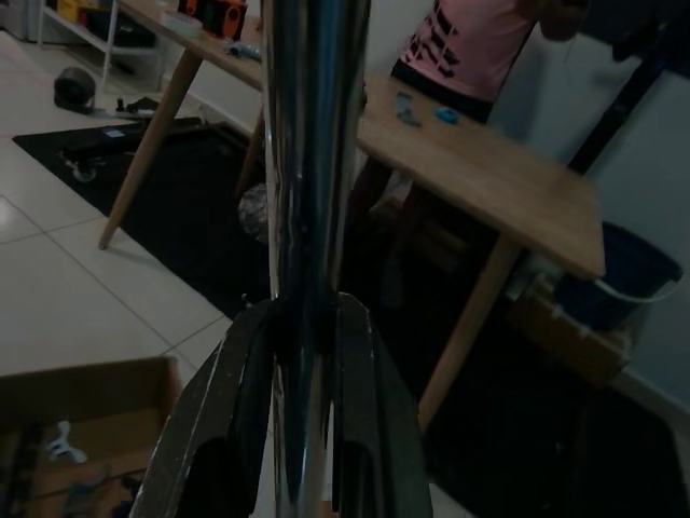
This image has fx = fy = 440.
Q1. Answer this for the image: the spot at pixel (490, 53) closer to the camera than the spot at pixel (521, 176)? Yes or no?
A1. No.

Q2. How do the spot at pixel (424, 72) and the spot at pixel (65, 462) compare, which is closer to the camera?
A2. The spot at pixel (65, 462).

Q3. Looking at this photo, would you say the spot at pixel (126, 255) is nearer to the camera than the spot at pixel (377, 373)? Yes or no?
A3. No.

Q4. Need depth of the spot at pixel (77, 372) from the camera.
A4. 30.5in.

